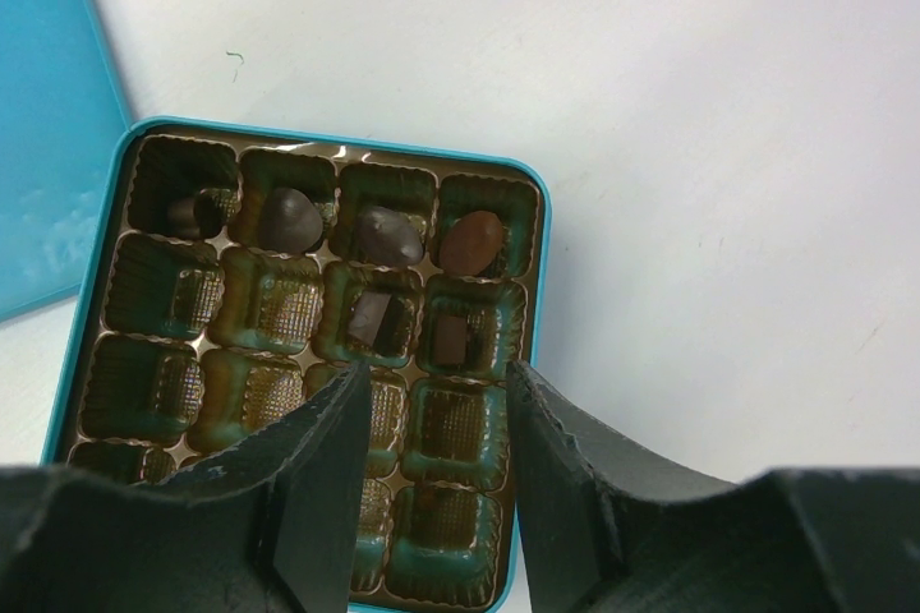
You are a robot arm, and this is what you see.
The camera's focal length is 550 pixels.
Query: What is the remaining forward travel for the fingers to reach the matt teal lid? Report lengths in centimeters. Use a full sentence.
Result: The axial distance from the jaws to the matt teal lid is 17.7 cm.
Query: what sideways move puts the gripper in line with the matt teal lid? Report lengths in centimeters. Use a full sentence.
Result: Lining my fingers up with the matt teal lid takes a sideways move of 22.0 cm to the left.
